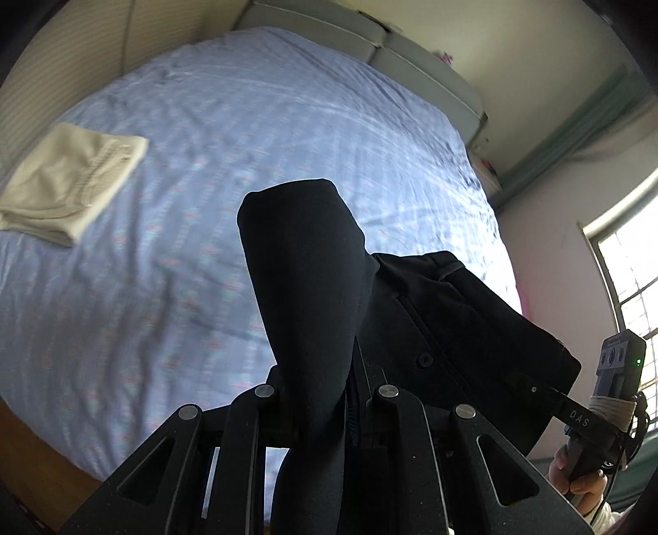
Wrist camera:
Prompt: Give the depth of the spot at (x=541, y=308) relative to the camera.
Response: 1236 millimeters

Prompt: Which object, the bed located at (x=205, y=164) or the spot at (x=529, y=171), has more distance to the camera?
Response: the spot at (x=529, y=171)

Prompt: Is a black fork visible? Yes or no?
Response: no

